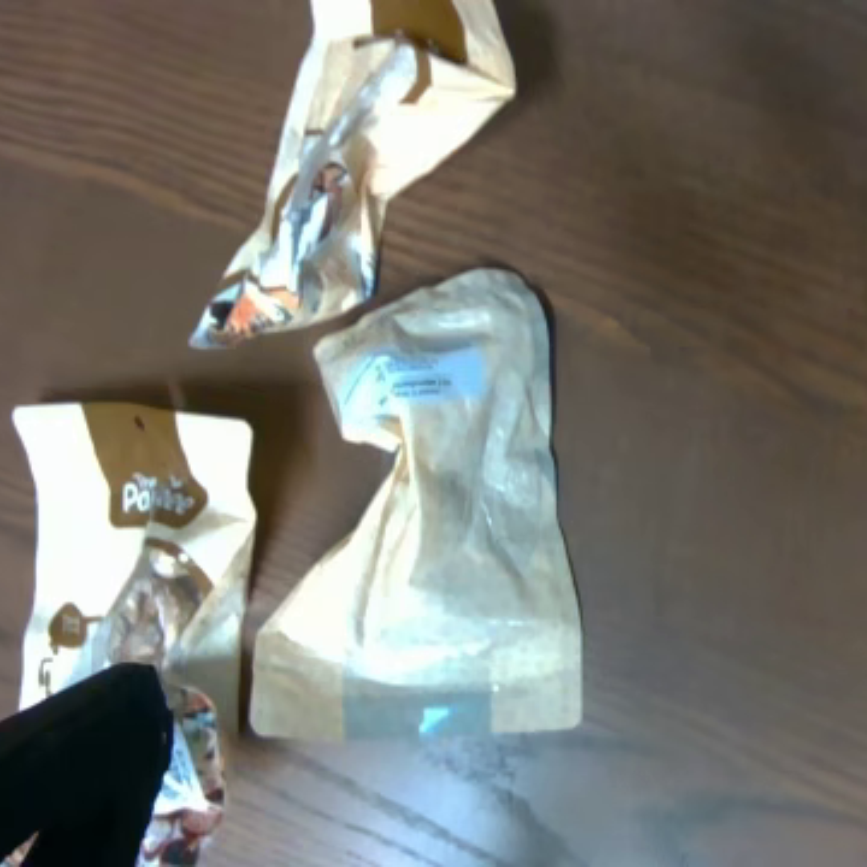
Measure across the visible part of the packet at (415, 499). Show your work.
Real size ≈ 21.0 cm
Opposite edges: (415, 292), (415, 735)
Size in pixels = 735 − 292 = 443 px
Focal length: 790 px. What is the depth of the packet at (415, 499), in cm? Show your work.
Distance = focal length × real size ÷ size in pixels = 790 × 21.0 ÷ 443 = 37.4 cm
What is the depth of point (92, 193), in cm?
42.8
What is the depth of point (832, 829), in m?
0.368
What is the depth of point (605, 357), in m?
0.399
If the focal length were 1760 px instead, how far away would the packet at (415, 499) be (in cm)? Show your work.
Distance = focal length × real size ÷ size in pixels = 1760 × 21.0 ÷ 443 = 83.4 cm
